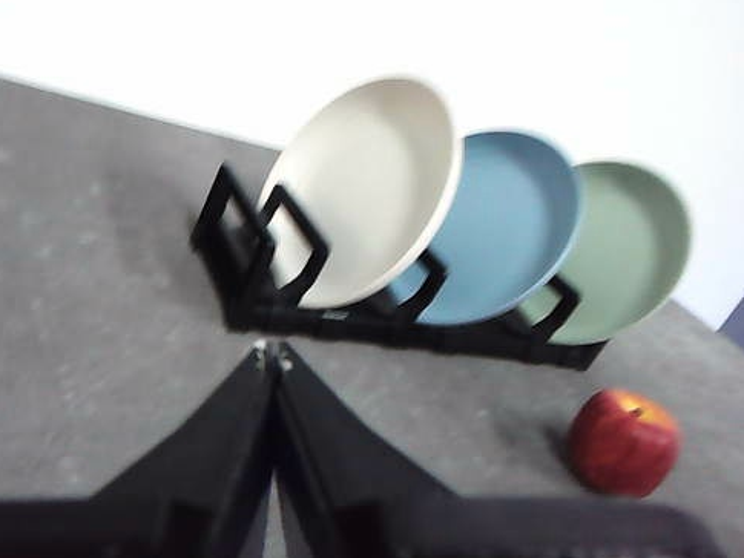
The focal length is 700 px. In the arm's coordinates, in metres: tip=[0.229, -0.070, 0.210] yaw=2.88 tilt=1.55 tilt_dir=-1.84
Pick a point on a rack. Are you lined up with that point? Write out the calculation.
Rack: pixel (238, 253)
Spot straight below the gripper: below the image
Error right in the image ≈ 0.029 m
Error up in the image ≈ 0.371 m
Image right, in the arm's axes = (cos(yaw), sin(yaw)) = (cos(2.88), sin(2.88)) = (-0.966, 0.259)
Image up, in the arm's axes = (-sin(yaw), cos(yaw)) = (-0.259, -0.966)
Move = error right × image right + error up × image up = 0.029 × (-0.966, 0.259) + 0.371 × (-0.259, -0.966) = (-0.124, -0.351) m
Target = tip + move = (0.229, -0.070) + (-0.124, -0.351) = (0.105, -0.421) m
Distance to move = √((-0.124)² + (-0.351)²) = 0.372 m
Lined up (within 0.02 m)? 0.372 ≥ 0.02, so no
